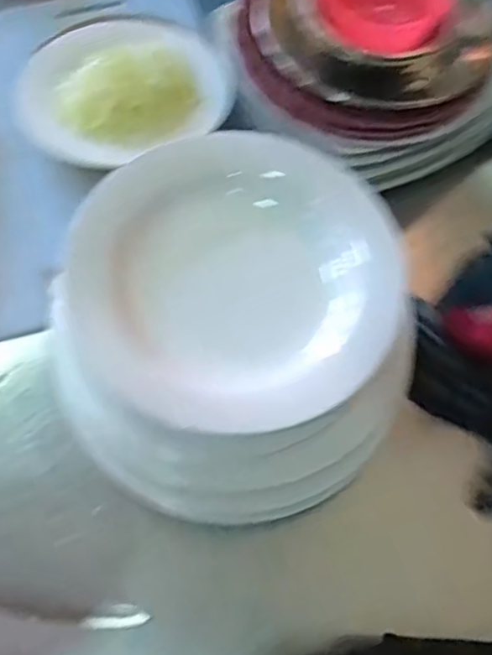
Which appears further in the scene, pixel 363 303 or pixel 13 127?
pixel 13 127

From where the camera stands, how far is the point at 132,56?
0.57 m

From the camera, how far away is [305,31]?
527 mm

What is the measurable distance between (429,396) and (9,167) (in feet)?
1.45

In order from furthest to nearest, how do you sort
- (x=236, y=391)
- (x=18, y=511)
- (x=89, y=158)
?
(x=89, y=158) > (x=18, y=511) > (x=236, y=391)

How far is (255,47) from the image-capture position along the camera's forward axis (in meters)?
0.54

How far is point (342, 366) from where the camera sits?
40.4 cm

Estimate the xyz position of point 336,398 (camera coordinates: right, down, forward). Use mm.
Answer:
(57, 45, 397)

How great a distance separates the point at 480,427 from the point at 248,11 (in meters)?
0.42

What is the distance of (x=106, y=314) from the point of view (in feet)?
1.31

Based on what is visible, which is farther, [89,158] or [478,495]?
[89,158]

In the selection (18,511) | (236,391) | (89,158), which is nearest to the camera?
(236,391)

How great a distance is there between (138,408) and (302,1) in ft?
1.25

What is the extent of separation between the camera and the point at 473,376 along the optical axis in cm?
50.0

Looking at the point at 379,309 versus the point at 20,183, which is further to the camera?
the point at 20,183

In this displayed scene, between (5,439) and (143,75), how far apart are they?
0.35m

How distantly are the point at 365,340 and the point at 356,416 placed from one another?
0.06m

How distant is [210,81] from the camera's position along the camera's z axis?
585mm

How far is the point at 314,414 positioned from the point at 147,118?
332mm

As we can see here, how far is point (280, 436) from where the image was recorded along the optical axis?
1.314ft

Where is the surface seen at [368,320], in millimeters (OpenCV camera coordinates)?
(80, -4, 410)

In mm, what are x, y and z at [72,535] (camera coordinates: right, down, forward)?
(-139, 167, 499)

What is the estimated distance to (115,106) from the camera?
1.868 ft
